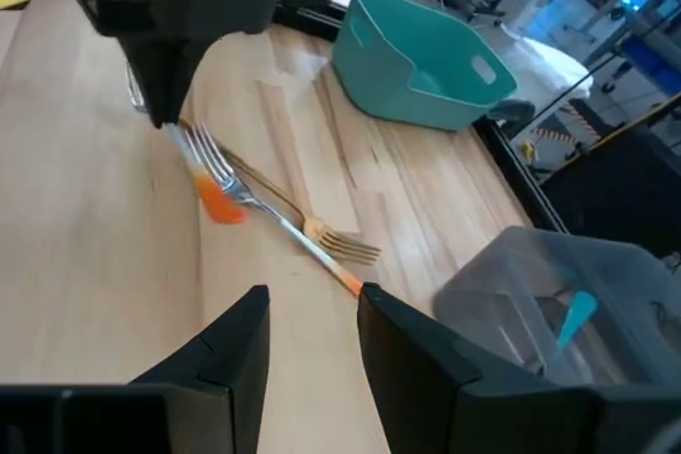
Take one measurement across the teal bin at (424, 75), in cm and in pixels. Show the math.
True size ≈ 21.1 cm
Edges: (337, 40), (505, 96)
Size in pixels = √((505 − 337)² + (96 − 40)²) = 177 px
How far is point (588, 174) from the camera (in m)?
1.976
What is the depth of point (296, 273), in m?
0.287
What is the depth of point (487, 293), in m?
0.275
